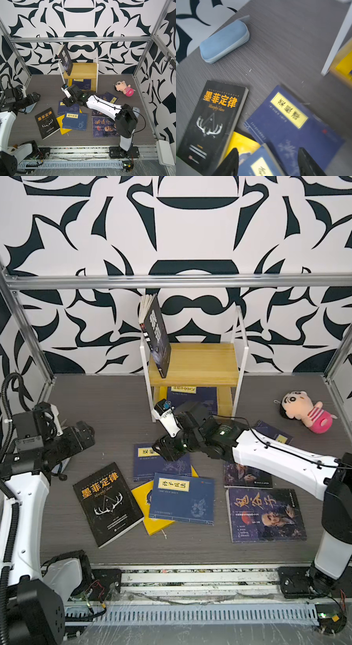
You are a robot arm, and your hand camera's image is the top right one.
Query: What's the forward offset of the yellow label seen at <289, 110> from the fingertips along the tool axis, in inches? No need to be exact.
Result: Close to 6 inches.
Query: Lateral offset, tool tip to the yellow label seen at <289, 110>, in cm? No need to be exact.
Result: It comes to 5 centimeters to the right.
